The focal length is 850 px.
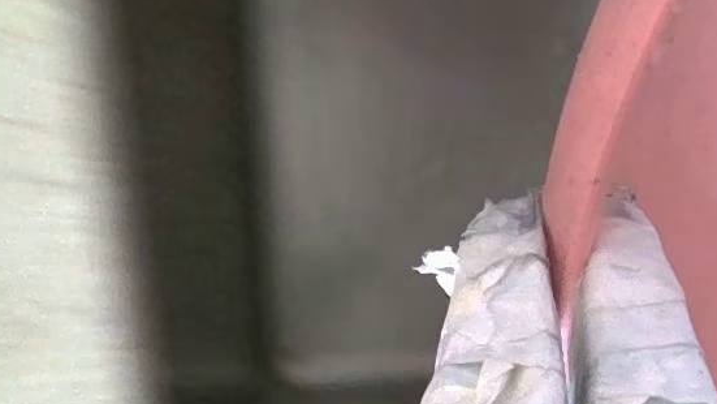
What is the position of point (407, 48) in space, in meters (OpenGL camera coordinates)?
(0.024, 0.070, -0.399)

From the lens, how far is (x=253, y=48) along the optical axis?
1.281 ft

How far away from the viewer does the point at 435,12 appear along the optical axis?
0.395 metres

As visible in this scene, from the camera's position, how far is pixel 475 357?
0.326 feet

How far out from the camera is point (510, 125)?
414mm

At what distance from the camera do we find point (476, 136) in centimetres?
41.4

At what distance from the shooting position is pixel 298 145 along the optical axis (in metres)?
0.405

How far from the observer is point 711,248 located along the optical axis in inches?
6.07

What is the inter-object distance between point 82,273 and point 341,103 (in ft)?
0.773

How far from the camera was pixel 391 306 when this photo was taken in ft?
1.417

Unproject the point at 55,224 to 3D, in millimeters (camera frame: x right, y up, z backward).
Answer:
(-59, -5, -177)

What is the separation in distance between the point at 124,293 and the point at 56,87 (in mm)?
43

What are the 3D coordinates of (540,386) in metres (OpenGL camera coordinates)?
(0.021, -0.021, -0.094)

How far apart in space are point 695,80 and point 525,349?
0.067 m

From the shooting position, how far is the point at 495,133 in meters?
0.414
